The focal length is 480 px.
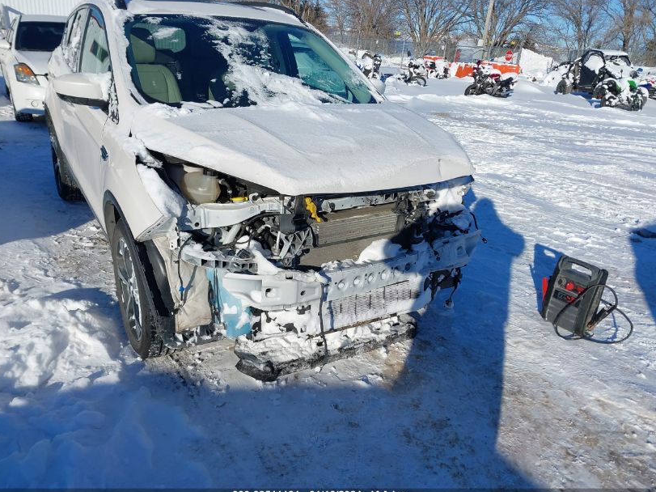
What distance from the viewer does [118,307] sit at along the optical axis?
3.51 metres

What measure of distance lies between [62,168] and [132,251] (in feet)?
10.3

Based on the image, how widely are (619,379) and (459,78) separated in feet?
95.8

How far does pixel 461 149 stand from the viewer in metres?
3.08

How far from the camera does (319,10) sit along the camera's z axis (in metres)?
45.7

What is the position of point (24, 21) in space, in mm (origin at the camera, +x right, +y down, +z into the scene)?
(-5845, -4324, 9151)

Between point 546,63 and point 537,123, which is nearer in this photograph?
point 537,123

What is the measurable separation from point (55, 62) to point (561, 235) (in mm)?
5764

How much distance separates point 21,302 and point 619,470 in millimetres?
3810

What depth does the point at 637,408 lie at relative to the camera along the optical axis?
2.96m

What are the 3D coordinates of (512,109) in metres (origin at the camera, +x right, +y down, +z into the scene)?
(6.13, -4.53, 15.89)

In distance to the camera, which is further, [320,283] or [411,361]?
[411,361]

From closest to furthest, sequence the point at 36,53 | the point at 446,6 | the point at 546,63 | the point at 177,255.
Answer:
the point at 177,255 → the point at 36,53 → the point at 546,63 → the point at 446,6

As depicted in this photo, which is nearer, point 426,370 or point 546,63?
point 426,370

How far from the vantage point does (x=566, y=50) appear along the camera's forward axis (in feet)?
156

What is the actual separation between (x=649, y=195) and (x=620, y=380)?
5.09 m

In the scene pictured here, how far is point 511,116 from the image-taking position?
14.4 metres

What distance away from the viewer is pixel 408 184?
268 cm

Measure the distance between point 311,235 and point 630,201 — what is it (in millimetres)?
6113

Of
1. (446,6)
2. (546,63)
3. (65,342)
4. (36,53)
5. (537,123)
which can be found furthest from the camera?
(446,6)

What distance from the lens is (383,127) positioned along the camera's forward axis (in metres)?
3.08

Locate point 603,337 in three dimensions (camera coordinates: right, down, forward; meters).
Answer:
(2.13, 0.70, 3.70)

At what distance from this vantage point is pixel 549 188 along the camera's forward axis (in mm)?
7172
